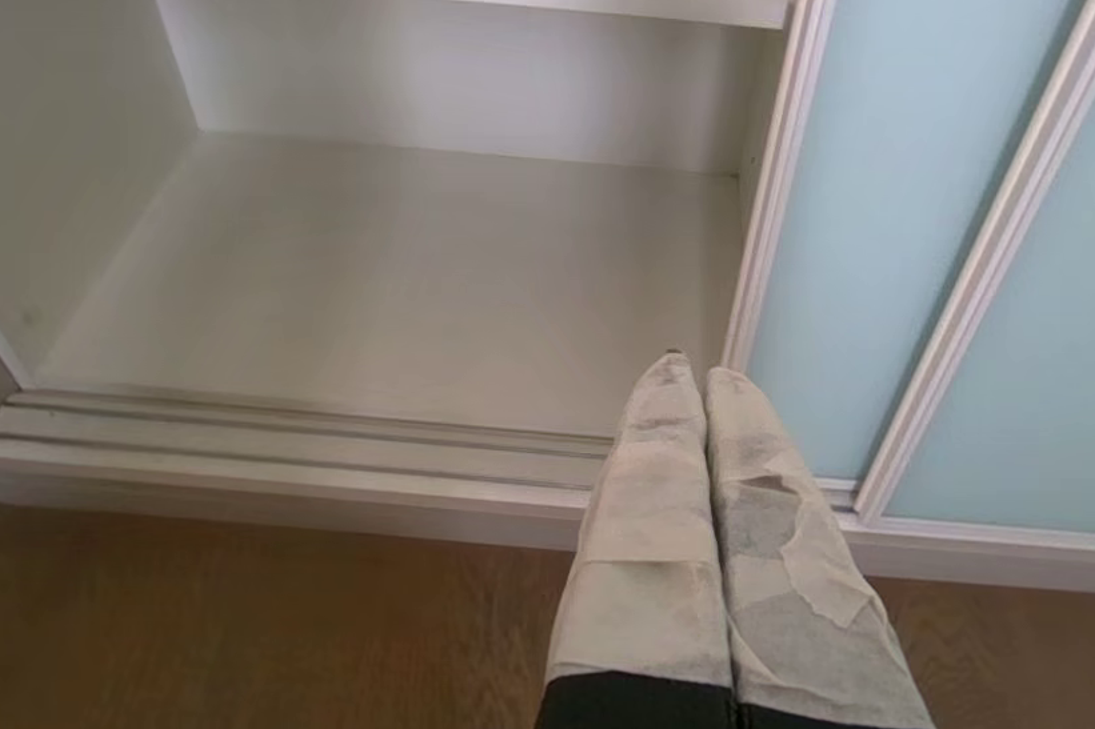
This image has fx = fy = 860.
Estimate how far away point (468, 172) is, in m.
1.107
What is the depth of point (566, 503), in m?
0.818
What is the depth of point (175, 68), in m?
1.067
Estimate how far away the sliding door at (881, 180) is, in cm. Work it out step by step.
Real size ≈ 13.3 cm
Endpoints: (804, 145), (975, 223)
Size in the image = sqrt((975 - 804)^2 + (223 - 145)^2) = 188 px
Distance from the camera = focal length * real size / size in the image = 860 * 13.3 / 188 = 60.8 cm
